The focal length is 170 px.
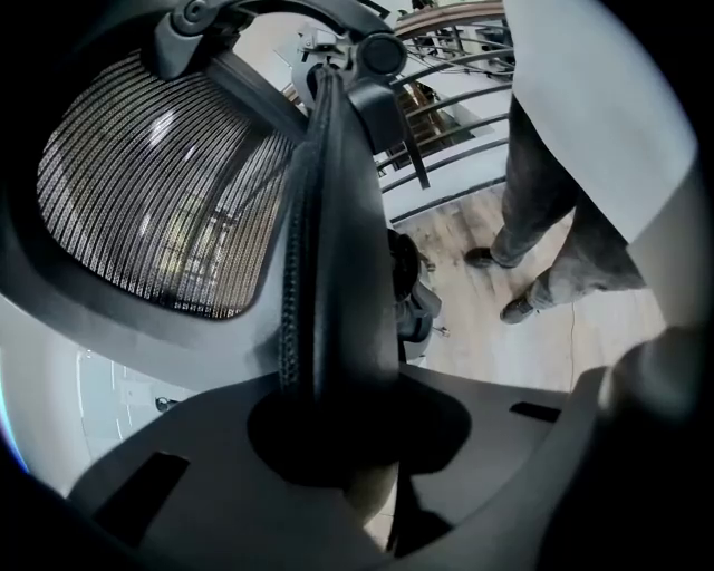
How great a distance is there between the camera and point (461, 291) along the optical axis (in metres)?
0.888

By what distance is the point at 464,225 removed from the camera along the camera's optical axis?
0.933 m

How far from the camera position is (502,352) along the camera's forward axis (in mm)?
695

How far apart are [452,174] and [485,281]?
70.4cm

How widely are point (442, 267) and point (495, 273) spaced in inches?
12.59

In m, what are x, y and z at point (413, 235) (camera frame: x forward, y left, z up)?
(1.111, -0.400, 0.327)

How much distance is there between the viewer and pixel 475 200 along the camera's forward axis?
91.0 cm

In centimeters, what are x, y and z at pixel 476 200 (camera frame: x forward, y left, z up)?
(90.7, -80.3, 54.8)

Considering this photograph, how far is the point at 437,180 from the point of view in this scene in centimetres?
93.5

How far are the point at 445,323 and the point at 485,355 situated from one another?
28.9cm

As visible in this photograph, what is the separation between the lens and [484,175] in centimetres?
82.9

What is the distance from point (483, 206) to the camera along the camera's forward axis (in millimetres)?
879

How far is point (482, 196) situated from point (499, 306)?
2.342 ft

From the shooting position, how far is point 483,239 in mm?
860

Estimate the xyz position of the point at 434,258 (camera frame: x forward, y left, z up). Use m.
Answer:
(1.007, -0.502, 0.157)

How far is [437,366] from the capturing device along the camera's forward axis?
2.854 ft

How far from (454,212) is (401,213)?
372 millimetres

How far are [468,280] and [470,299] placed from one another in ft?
0.368
